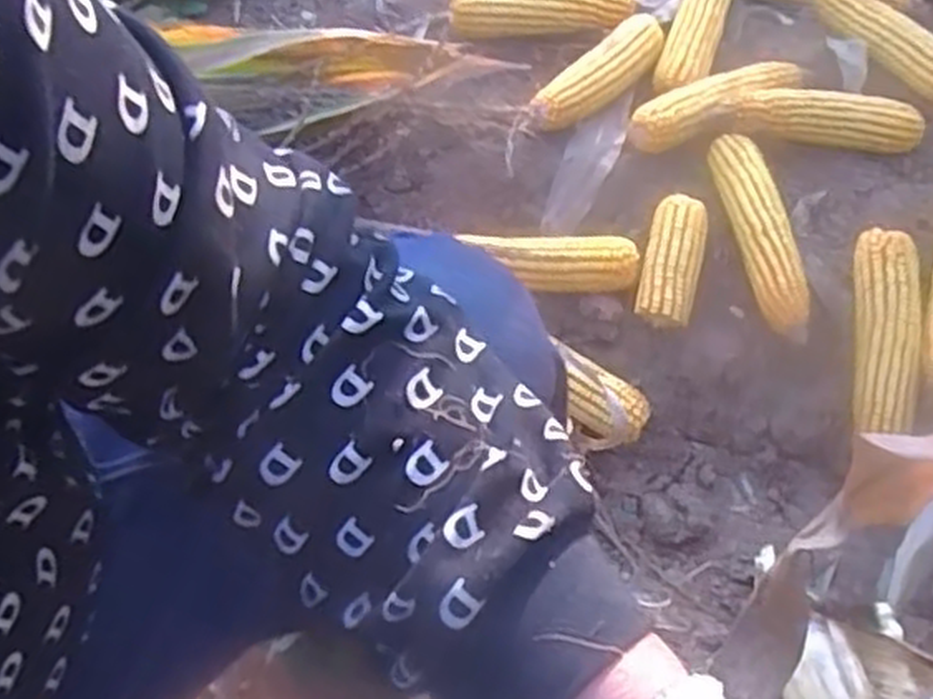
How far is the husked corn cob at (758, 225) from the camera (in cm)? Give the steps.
Opposite edges: (727, 134), (802, 342)
Physical size ≈ 21.2 cm
Size in the image = √((802 - 727)² + (342 - 134)²) = 221 px
Focal length ≈ 920 px
Distance = focal length · physical size / size in the image = 920 · 21.2 / 221 = 88.3 cm
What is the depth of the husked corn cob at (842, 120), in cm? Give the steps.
Opposite edges: (738, 104), (925, 130)
Physical size ≈ 19.6 cm
Size in the image = √((925 - 738)² + (130 - 104)²) = 189 px
Distance = focal length · physical size / size in the image = 920 · 19.6 / 189 = 95.4 cm
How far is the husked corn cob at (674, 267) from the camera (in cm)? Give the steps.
Opposite edges: (686, 195), (658, 325)
Physical size ≈ 13.0 cm
Size in the image = √((686 - 658)² + (325 - 195)²) = 133 px
Distance = focal length · physical size / size in the image = 920 · 13.0 / 133 = 89.9 cm
